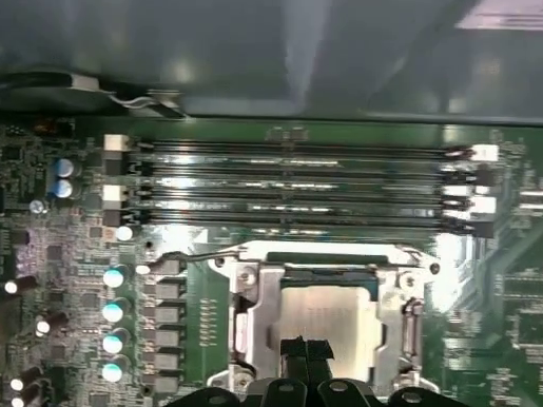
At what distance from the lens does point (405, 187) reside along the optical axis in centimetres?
18.1

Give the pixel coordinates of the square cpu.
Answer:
[338,315]

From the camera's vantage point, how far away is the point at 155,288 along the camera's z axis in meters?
0.18

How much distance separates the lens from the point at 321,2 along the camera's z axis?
77 millimetres

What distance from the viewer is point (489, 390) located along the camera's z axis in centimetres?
18.6

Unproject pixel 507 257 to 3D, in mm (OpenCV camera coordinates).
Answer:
(105, 24, 183)

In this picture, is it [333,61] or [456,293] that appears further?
[456,293]

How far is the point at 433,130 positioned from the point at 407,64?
0.08 meters

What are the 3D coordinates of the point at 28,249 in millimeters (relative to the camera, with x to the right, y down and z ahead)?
(-111, 21, 192)

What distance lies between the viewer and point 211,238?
0.19m

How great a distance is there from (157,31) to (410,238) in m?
0.14

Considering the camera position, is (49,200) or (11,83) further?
(49,200)

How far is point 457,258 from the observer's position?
18.3 cm

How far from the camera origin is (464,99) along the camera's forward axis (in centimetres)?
14.2

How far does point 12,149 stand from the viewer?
0.19 m

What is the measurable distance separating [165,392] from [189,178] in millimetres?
98

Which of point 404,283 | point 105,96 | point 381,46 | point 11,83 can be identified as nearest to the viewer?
point 381,46
